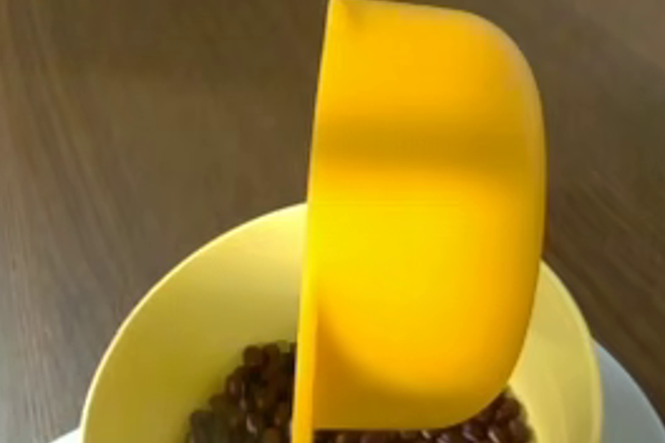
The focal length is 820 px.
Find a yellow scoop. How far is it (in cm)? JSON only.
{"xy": [426, 185], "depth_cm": 9.6}
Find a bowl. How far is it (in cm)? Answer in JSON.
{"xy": [220, 308], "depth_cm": 23.0}
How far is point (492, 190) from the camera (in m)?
0.096
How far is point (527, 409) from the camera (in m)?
0.214
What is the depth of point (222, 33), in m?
0.446
